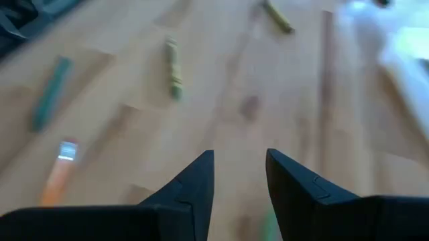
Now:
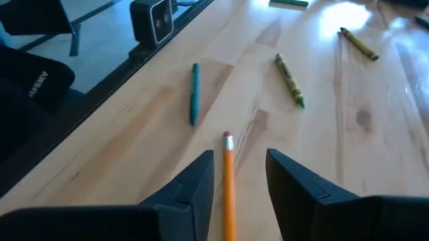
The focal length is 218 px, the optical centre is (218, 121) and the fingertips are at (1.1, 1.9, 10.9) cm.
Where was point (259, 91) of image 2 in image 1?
[134, 83]
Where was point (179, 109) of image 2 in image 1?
[28, 113]
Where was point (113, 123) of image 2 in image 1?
out of view
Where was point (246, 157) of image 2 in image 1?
[89, 164]
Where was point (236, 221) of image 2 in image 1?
out of view
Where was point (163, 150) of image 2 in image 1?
out of view
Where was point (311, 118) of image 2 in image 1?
[185, 111]
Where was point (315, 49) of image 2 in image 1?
[222, 25]
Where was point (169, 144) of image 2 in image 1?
out of view
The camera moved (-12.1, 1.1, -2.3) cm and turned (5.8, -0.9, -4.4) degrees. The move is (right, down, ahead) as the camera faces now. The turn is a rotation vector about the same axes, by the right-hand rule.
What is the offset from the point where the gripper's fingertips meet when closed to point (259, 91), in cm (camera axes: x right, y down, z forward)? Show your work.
In image 1: (134, 83)
Lens distortion: small
With the camera's turn undone = (134, 83) rotated by (-5.8, 0.9, 4.4) degrees = (141, 100)
Shift in x = 141 - 259 = -118 px
Pixels from centre = 141 - 218 = -77 px
Depth = (focal length · move right - pixels from centre · move ahead) / shift = (218 · (-12.1) - (-77) · (-2.3)) / (-118) = (-2637.8 - 177.1) / (-118) = -2814.9 / (-118) = 23.9 cm
Right of the camera = (x - centre x) · depth / focal length = (259 - 218) · 23.9 / 218 = 4.5 cm
Down from the camera = (y - centre y) · depth / focal length = (91 - 121) · 23.9 / 218 = -3.3 cm
From the fingertips = (right, down, depth) - fingertips = (4.5, -3.3, 23.9) - (1.1, 1.9, 10.9) = (3.4, -5.2, 13.0) cm
Is that point where the fingertips would close? no
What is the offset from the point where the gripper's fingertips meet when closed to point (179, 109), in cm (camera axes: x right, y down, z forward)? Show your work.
In image 1: (28, 113)
Lens distortion: small
With the camera's turn undone = (28, 113) rotated by (-5.8, 0.9, 4.4) degrees = (35, 121)
Shift in x = 35 - 179 = -144 px
Pixels from centre = 35 - 218 = -183 px
Depth = (focal length · move right - pixels from centre · move ahead) / shift = (218 · (-12.1) - (-183) · (-2.3)) / (-144) = (-2637.8 - 420.9) / (-144) = -3058.7 / (-144) = 21.2 cm
Right of the camera = (x - centre x) · depth / focal length = (179 - 218) · 21.2 / 218 = -3.8 cm
Down from the camera = (y - centre y) · depth / focal length = (109 - 121) · 21.2 / 218 = -1.2 cm
From the fingertips = (right, down, depth) - fingertips = (-3.8, -1.2, 21.2) - (1.1, 1.9, 10.9) = (-4.9, -3.1, 10.3) cm
Is that point where the fingertips would close? no
